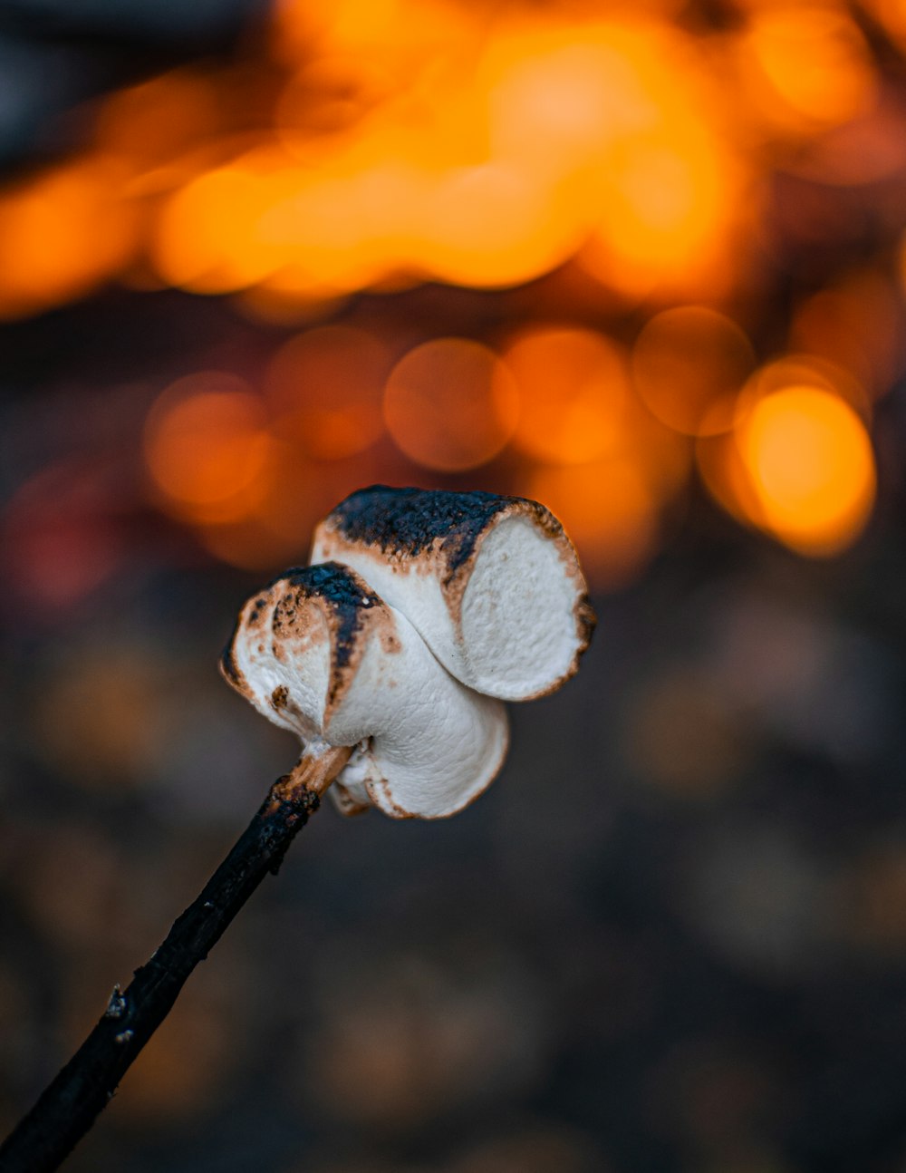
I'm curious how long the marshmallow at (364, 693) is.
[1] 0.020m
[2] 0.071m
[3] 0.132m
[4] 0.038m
[4]

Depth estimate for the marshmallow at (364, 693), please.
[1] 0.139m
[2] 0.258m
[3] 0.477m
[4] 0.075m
[1]

